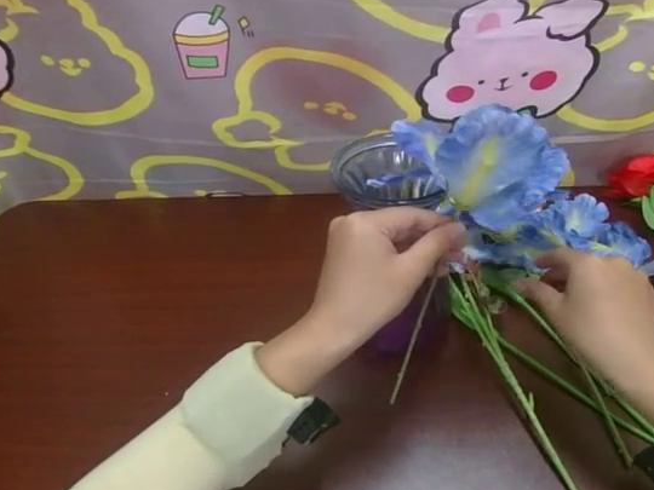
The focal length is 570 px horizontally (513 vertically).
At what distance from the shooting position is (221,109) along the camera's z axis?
63.3 centimetres

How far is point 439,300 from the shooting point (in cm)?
59.8

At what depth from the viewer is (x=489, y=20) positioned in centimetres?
53.7

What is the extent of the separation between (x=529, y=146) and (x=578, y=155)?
0.401 m

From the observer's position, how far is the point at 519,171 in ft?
1.149

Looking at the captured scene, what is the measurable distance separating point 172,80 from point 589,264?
0.455m

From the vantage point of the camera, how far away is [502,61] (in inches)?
22.52

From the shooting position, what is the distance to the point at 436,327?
58.0cm

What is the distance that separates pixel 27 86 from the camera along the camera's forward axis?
64.9cm

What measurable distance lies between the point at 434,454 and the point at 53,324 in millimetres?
409

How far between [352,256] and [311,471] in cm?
22.9

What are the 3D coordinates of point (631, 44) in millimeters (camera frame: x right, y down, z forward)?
(318, -232, 565)

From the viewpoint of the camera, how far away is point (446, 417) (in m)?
0.502

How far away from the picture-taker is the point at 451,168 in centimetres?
35.1

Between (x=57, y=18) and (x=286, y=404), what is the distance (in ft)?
1.591

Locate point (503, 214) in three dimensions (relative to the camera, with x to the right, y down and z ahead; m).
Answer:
(0.163, -0.031, 0.515)

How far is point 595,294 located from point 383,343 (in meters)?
0.229

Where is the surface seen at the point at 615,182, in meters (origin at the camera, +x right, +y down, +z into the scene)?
(0.355, -0.085, 0.679)
